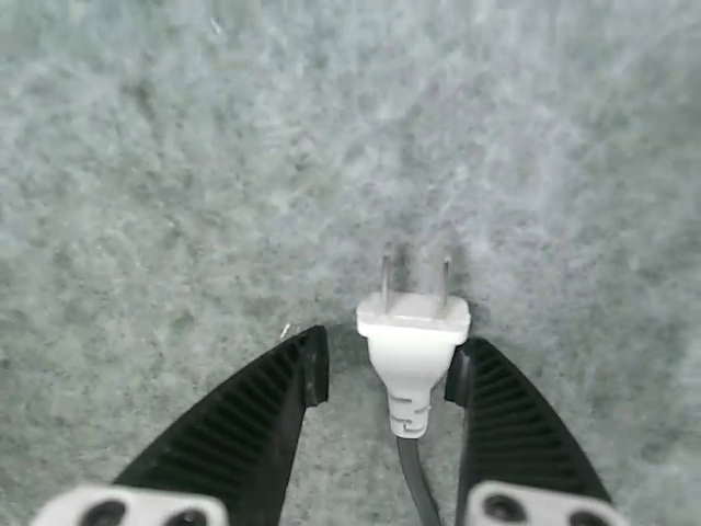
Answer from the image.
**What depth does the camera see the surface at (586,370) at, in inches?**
The camera is 4.8in from the surface at (586,370).

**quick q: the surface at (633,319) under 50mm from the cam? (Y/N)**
N.

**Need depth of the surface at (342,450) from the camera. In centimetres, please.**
I'd say 14.1cm.

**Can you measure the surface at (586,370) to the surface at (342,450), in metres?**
About 0.069m.

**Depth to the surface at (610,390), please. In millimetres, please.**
About 124mm from the camera.

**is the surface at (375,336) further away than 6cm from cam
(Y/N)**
Y.

